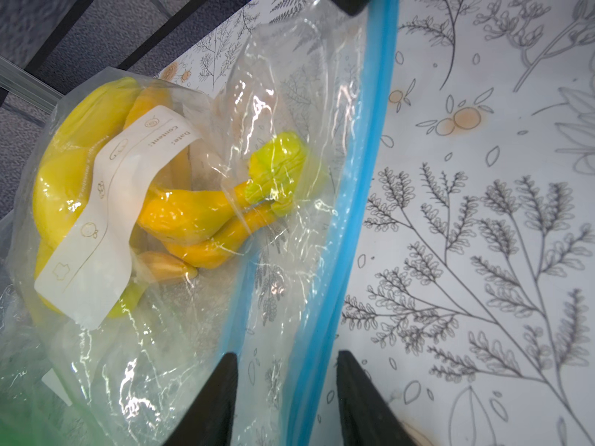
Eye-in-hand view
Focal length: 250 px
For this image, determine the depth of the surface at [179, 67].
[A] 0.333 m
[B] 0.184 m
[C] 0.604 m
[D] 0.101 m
A
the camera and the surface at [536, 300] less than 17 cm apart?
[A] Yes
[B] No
A
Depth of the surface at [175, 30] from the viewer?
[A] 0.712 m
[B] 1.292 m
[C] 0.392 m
C
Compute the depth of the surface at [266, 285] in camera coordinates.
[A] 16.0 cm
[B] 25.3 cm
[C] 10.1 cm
A
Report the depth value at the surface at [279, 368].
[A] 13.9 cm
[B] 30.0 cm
A
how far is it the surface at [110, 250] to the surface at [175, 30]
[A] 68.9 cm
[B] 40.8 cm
B
